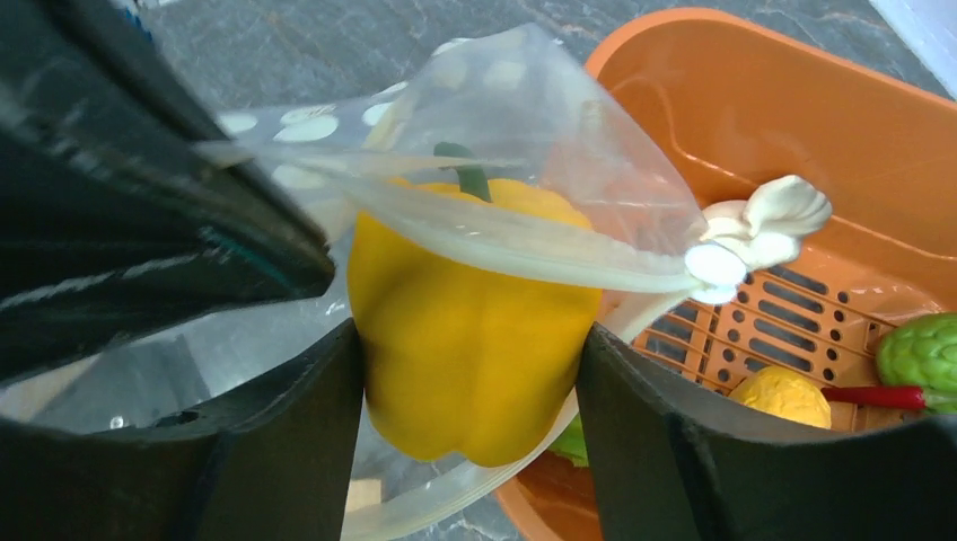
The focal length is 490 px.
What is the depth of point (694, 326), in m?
0.366
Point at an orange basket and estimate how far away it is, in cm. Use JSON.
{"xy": [758, 109], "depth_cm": 29.4}
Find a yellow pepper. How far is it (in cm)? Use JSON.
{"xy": [473, 333], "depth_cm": 11.1}
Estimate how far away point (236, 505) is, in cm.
6.6
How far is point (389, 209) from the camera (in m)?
0.098
